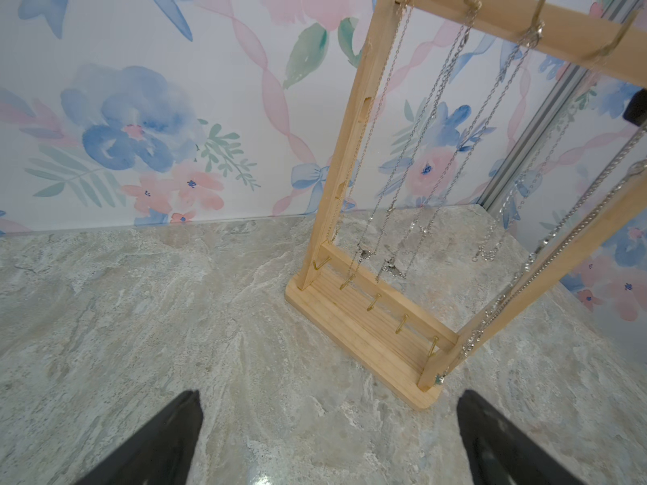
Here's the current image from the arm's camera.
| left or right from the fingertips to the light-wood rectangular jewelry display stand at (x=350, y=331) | right |
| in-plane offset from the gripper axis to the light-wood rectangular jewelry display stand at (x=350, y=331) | right by 1.1 inches, down by 7.3 inches |
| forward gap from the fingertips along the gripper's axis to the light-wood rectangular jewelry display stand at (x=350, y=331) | 9.0 inches |
